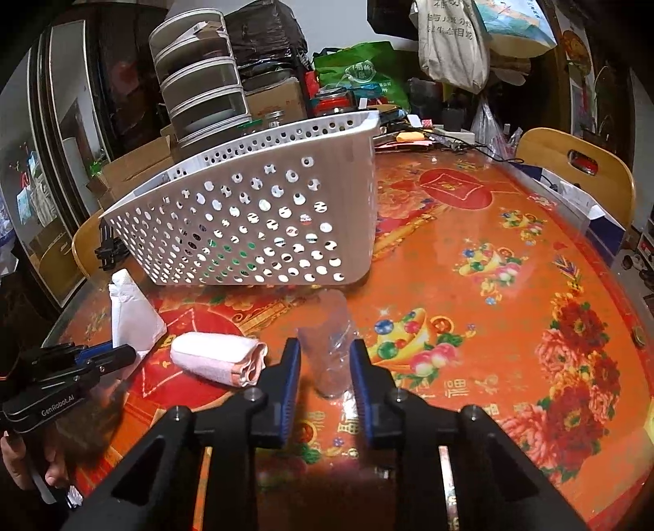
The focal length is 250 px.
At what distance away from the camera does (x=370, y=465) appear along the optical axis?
0.348 feet

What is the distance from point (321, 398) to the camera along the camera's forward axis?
0.144 m

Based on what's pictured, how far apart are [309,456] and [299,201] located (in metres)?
0.151

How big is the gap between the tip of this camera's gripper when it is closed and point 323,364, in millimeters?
10

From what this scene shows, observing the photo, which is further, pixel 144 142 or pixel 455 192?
pixel 144 142

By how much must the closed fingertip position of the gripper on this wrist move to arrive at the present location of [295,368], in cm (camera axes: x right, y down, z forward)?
(-1.3, -0.1, -3.1)

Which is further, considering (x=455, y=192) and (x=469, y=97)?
(x=469, y=97)

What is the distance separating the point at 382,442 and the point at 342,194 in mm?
130

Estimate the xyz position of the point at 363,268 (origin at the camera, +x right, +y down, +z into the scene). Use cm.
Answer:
(3.1, -0.9, 19.5)

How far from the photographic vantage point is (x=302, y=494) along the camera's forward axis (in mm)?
99

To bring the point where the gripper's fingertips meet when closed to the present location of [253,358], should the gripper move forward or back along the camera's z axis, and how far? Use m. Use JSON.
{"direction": "forward", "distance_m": 0.020}

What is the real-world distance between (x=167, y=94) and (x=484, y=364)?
87.2 cm

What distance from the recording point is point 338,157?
0.125 metres

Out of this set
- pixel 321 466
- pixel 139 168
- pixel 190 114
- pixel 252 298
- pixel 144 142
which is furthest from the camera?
pixel 144 142

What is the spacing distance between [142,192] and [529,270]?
455mm

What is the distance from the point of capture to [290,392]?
8.3cm

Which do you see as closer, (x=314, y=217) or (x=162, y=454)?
(x=162, y=454)

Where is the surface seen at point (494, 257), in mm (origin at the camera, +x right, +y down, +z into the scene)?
(165, -22, 201)

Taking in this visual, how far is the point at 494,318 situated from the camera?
15.4cm

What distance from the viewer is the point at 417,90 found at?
2.762 feet

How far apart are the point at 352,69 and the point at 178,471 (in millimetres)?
1231

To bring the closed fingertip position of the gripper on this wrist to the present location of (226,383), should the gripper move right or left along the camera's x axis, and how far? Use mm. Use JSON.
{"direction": "left", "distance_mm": 64}

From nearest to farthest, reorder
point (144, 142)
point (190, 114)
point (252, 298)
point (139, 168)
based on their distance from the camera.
point (252, 298) → point (139, 168) → point (190, 114) → point (144, 142)

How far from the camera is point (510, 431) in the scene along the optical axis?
94 millimetres

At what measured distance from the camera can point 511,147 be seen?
0.582 metres

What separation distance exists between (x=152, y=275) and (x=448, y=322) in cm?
31.4

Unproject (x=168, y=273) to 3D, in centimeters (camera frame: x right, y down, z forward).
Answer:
(-17.0, -0.8, 23.7)
